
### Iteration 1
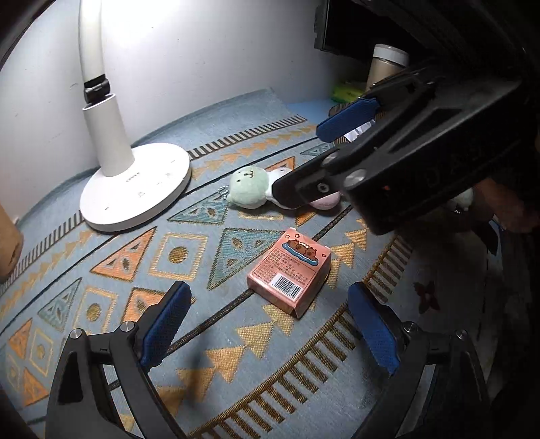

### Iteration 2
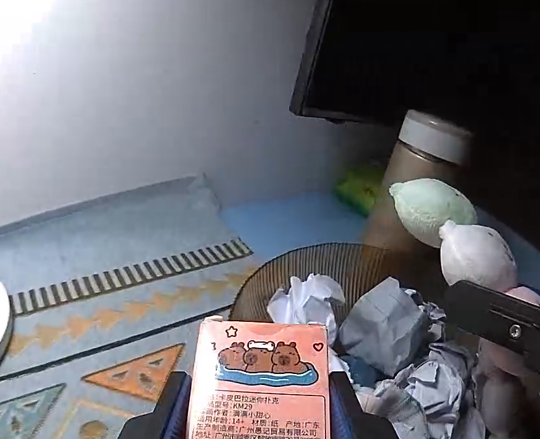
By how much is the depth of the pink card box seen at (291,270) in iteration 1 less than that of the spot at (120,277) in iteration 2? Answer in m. 0.203 m
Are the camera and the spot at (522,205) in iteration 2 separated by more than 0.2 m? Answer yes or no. Yes
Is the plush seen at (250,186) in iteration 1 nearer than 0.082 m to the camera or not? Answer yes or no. No
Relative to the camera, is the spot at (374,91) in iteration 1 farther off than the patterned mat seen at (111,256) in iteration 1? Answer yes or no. No
